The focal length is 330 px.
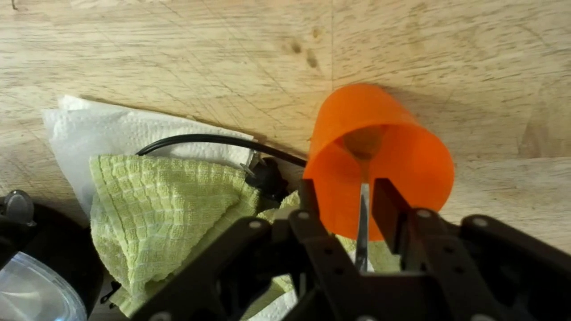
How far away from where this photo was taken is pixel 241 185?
0.826ft

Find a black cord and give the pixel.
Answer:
(210, 139)

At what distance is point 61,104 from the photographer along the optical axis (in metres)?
0.23

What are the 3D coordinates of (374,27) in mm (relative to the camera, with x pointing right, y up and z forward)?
(53, 82, 200)

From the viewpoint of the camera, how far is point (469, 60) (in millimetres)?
208

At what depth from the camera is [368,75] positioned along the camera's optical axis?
21.5 cm

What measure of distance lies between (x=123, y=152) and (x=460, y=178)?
0.851 feet

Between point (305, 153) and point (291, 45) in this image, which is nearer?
point (291, 45)

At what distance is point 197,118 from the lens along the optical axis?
9.40 inches

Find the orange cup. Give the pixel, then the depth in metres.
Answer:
[370, 105], 0.169 metres

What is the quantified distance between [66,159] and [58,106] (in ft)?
0.13

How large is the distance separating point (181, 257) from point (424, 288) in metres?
0.18

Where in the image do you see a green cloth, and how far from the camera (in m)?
[170,214], 0.229 m

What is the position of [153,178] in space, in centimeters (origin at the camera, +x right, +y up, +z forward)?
(-9.3, -1.1, 22.6)

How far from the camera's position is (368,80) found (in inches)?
8.54

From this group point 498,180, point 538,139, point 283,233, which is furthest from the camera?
point 498,180

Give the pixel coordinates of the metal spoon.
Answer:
(362, 222)

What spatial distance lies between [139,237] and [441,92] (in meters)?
0.24

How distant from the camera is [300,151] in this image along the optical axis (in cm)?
24.9

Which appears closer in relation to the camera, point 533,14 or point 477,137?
point 533,14

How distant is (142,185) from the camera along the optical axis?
0.23 metres
